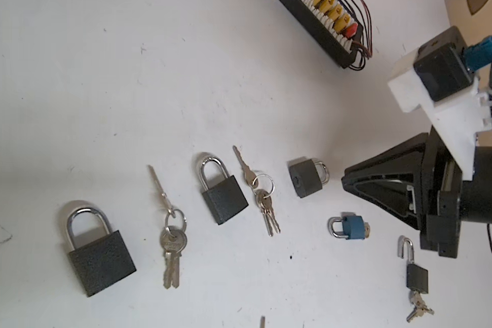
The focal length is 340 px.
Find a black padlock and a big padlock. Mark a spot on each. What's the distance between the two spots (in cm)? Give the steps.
Black padlock: pixel (303, 172), depth: about 33.7 cm
Big padlock: pixel (101, 260), depth: about 21.2 cm
Offset across the image: about 15.6 cm
Depth offset = 33.7 - 21.2 = 12.5 cm
Distance = sqrt(offset across the image^2 + depth offset^2) = sqrt(15.6^2 + 12.5^2) = 20.0 cm
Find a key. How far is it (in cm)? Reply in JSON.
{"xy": [172, 235], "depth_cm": 25.1}
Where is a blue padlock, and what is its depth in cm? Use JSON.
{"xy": [354, 227], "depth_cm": 36.9}
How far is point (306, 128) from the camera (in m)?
0.370
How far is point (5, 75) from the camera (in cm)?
20.9
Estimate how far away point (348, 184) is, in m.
0.324
